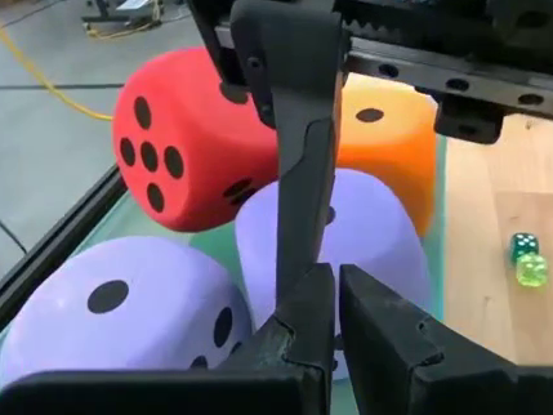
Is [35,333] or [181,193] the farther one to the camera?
[181,193]

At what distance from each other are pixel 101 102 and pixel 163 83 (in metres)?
2.77

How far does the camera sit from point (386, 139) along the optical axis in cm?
22.7

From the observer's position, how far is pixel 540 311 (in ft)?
0.72

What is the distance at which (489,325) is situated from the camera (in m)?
0.22

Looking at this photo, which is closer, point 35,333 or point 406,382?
point 406,382

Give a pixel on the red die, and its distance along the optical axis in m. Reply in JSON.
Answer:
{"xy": [178, 137], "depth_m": 0.206}

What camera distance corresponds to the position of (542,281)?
0.23 m

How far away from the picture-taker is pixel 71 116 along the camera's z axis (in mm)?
2578

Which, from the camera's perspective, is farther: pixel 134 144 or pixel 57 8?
pixel 57 8

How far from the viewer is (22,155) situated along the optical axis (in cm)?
230.2

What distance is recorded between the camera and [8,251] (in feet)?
5.54

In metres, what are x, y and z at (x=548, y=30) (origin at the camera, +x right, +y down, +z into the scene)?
(0.066, -0.043, 0.097)

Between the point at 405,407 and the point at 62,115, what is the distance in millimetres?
2951

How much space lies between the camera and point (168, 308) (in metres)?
0.16

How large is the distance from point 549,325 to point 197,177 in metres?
0.20

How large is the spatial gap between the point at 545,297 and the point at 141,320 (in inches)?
8.36

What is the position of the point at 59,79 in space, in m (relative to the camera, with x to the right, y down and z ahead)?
(-1.596, -0.947, 3.127)
